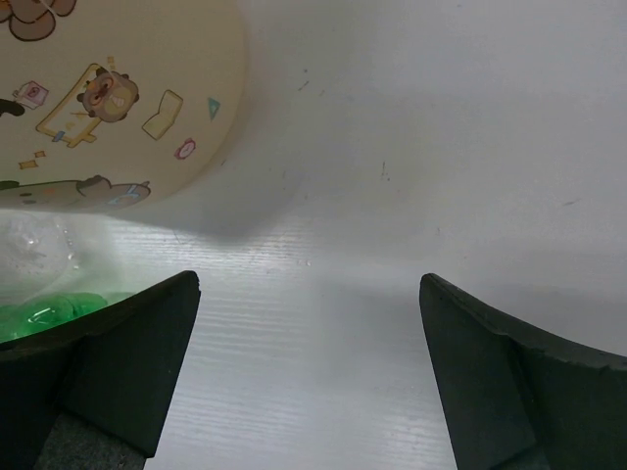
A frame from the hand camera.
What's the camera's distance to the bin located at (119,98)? 16.0 cm.
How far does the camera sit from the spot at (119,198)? 23.5 cm.
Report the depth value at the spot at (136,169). 21.1 cm.
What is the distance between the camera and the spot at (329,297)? 26.5 cm.
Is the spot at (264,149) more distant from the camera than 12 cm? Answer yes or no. Yes.
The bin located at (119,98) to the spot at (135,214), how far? 14.6 cm.
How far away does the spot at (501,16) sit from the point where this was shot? 26.4 cm.
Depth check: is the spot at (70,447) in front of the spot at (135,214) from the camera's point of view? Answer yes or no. Yes.
